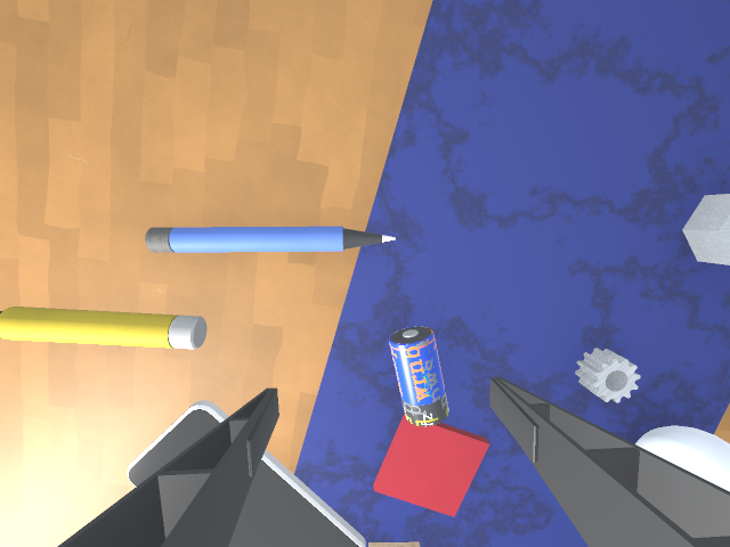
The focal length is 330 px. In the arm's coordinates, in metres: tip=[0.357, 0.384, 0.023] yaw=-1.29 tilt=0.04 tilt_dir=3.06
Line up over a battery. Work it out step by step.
Battery: pixel (419, 375)
Where the gripper would land: (378, 346)
Error right in the image ≈ 0.021 m
Error up in the image ≈ -0.007 m
Image right, in the arm's axes = (cos(yaw), sin(yaw)) = (cos(-1.29), sin(-1.29)) = (0.277, -0.961)
Image up, in the arm's axes = (-sin(yaw), cos(yaw)) = (0.961, 0.277)
Move = error right × image right + error up × image up = 0.021 × (0.277, -0.961) + (-0.007) × (0.961, 0.277) = (-0.001, -0.022) m
Target = tip + move = (0.357, 0.384) + (-0.001, -0.022) = (0.356, 0.362) m
Length of the move = √((-0.001)² + (-0.022)²) = 0.022 m
Lined up to begin with (within 0.02 m)? 0.022 ≥ 0.02, so no
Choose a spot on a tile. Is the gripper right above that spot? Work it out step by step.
Tile: pixel (430, 465)
Where the gripper would land: (378, 346)
Error right in the image ≈ 0.031 m
Error up in the image ≈ -0.079 m
Image right, in the arm's axes = (cos(yaw), sin(yaw)) = (cos(-1.29), sin(-1.29)) = (0.277, -0.961)
Image up, in the arm's axes = (-sin(yaw), cos(yaw)) = (0.961, 0.277)
Move = error right × image right + error up × image up = 0.031 × (0.277, -0.961) + (-0.079) × (0.961, 0.277) = (-0.067, -0.052) m
Target = tip + move = (0.357, 0.384) + (-0.067, -0.052) = (0.290, 0.332) m
Length of the move = √((-0.067)² + (-0.052)²) = 0.085 m
Lined up (within 0.02 m)? 0.085 ≥ 0.02, so no
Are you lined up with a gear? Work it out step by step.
Gear: pixel (599, 370)
Where the gripper would land: (378, 346)
Error right in the image ≈ 0.128 m
Error up in the image ≈ -0.014 m
Image right, in the arm's axes = (cos(yaw), sin(yaw)) = (cos(-1.29), sin(-1.29)) = (0.277, -0.961)
Image up, in the arm's axes = (-sin(yaw), cos(yaw)) = (0.961, 0.277)
Move = error right × image right + error up × image up = 0.128 × (0.277, -0.961) + (-0.014) × (0.961, 0.277) = (0.022, -0.127) m
Target = tip + move = (0.357, 0.384) + (0.022, -0.127) = (0.379, 0.257) m
Length of the move = √(0.022² + (-0.127)²) = 0.129 m
Lined up (within 0.02 m)? 0.129 ≥ 0.02, so no
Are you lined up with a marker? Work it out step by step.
Marker: pixel (258, 239)
Where the gripper would land: (378, 346)
Error right in the image ≈ -0.064 m
Error up in the image ≈ 0.068 m
Image right, in the arm's axes = (cos(yaw), sin(yaw)) = (cos(-1.29), sin(-1.29)) = (0.277, -0.961)
Image up, in the arm's axes = (-sin(yaw), cos(yaw)) = (0.961, 0.277)
Move = error right × image right + error up × image up = -0.064 × (0.277, -0.961) + 0.068 × (0.961, 0.277) = (0.048, 0.080) m
Target = tip + move = (0.357, 0.384) + (0.048, 0.080) = (0.405, 0.464) m
Length of the move = √(0.048² + 0.080²) = 0.093 m
Lined up (within 0.02 m)? 0.093 ≥ 0.02, so no
